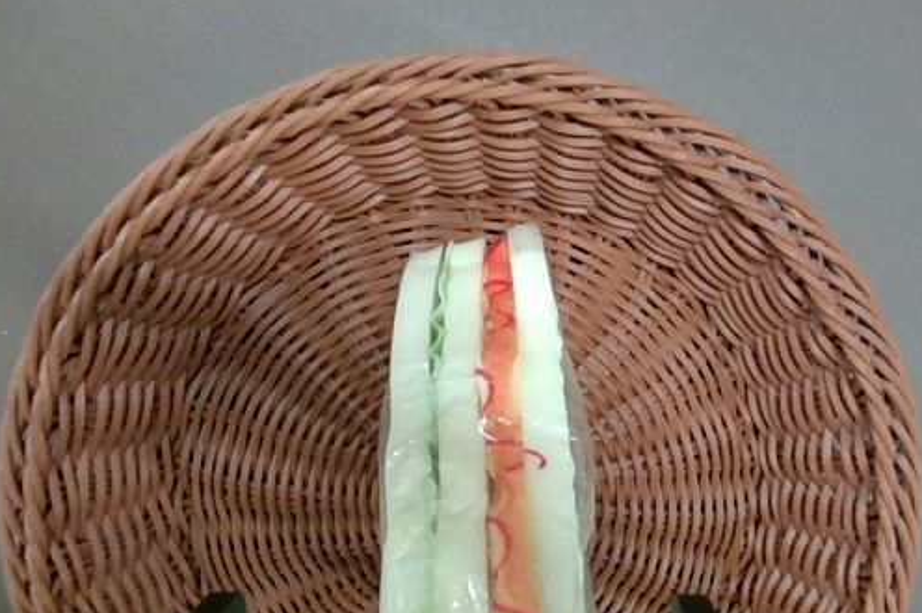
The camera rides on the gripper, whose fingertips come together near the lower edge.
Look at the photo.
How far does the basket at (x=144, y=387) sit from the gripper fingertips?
15.1 centimetres.
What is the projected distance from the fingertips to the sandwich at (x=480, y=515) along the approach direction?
1.4 centimetres.
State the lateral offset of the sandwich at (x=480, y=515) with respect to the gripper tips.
Right: 0.3 centimetres.
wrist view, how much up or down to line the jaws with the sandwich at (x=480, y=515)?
Up: 1.6 centimetres.
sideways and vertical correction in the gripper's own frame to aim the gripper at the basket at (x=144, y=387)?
Left: 11.6 centimetres / up: 3.4 centimetres.
